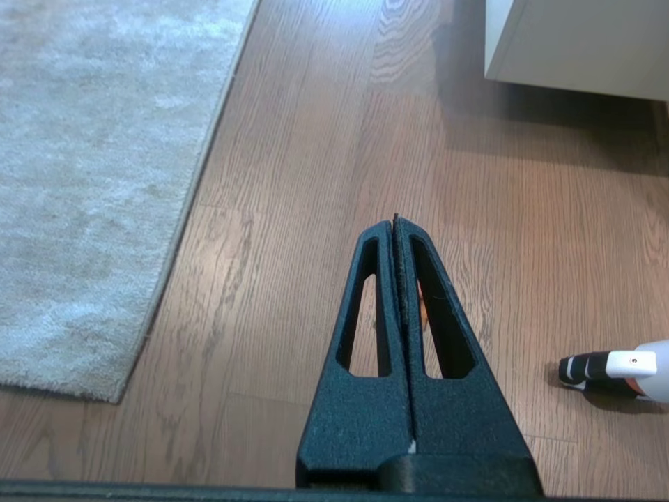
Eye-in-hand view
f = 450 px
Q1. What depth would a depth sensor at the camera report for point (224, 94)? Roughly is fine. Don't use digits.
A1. thirty-five inches

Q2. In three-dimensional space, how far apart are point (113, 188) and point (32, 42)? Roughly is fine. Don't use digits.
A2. seventeen inches

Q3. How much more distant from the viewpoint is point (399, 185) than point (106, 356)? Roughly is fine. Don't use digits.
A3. five inches

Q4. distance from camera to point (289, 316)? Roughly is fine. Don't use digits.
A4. twenty-eight inches

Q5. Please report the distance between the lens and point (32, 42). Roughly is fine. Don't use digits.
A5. thirty-seven inches

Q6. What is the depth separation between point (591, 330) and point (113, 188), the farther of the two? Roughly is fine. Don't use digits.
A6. five inches

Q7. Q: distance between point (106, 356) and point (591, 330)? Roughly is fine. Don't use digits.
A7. twenty-nine inches

